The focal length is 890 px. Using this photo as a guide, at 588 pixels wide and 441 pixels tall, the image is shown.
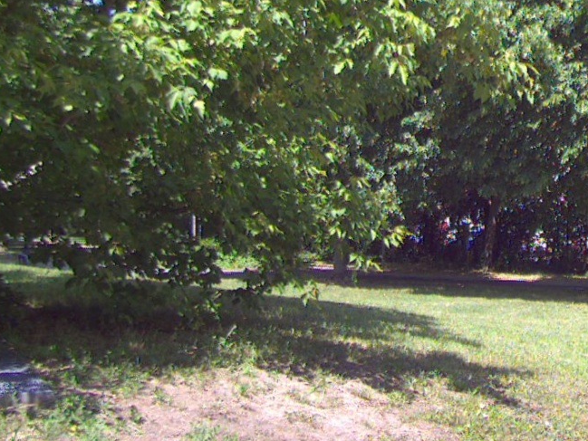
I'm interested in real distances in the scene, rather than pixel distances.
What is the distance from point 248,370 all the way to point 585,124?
1280 cm

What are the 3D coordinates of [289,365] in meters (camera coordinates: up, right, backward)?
(-0.82, -0.01, -5.31)

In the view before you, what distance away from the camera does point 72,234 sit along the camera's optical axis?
502 cm

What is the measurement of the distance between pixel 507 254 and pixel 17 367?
2681cm

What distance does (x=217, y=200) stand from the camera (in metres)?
5.58

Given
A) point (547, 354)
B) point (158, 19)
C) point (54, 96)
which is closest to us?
point (54, 96)

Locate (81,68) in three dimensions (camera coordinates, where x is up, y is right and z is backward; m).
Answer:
(0.72, -1.03, -4.64)

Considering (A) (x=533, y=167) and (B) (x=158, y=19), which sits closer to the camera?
(B) (x=158, y=19)

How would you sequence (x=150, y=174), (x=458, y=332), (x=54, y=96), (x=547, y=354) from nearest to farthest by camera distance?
(x=54, y=96)
(x=150, y=174)
(x=547, y=354)
(x=458, y=332)

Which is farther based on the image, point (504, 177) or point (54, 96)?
point (504, 177)

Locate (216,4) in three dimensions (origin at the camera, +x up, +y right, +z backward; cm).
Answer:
(114, -41, -505)

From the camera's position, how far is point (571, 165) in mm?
18001

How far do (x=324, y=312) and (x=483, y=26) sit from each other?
4063 millimetres

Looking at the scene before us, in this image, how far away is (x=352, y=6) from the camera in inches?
183

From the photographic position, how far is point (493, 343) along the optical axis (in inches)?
291

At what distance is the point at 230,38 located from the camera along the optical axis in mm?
4807

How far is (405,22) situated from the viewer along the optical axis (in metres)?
4.48

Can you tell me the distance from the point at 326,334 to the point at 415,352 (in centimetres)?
68

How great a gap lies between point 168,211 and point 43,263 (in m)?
1.45

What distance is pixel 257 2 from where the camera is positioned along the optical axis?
5.00m

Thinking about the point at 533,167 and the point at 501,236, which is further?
the point at 501,236

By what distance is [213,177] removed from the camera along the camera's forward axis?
558 cm

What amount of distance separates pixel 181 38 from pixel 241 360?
1720 mm
